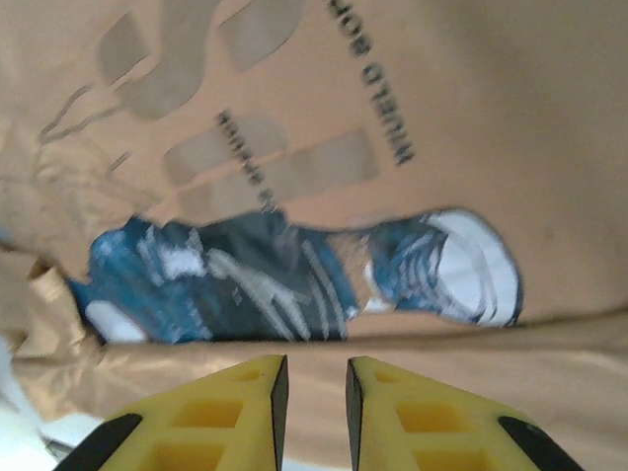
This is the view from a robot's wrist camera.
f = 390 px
Need the farther of the surface at (410,230) and the surface at (357,67) from the camera. Answer in JSON. -> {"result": "surface at (410,230)"}
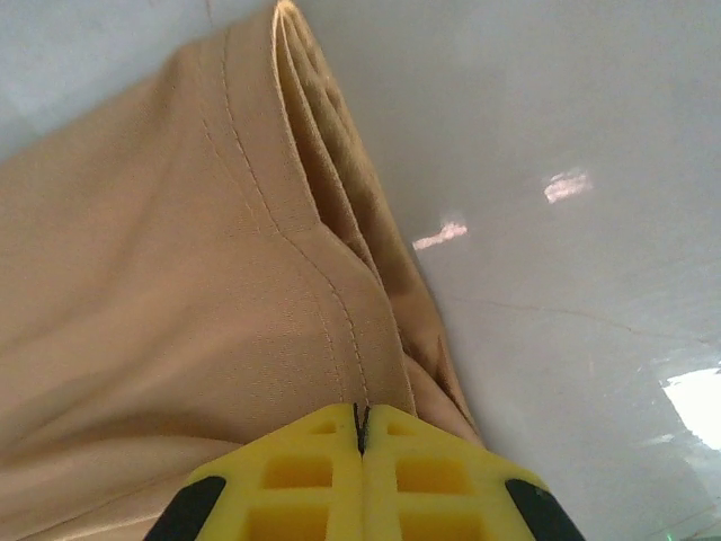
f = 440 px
Need the farther of the surface at (639,495) and the surface at (421,56) from the camera. Answer in JSON. -> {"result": "surface at (639,495)"}
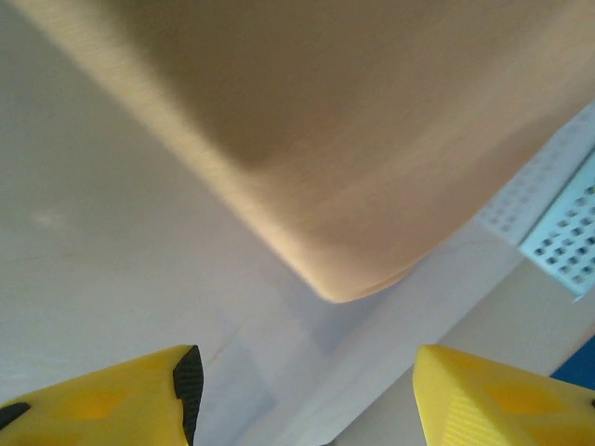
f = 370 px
Need the farther of the surface at (154,332) and the surface at (543,198) from the camera. Answer in JSON. -> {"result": "surface at (543,198)"}
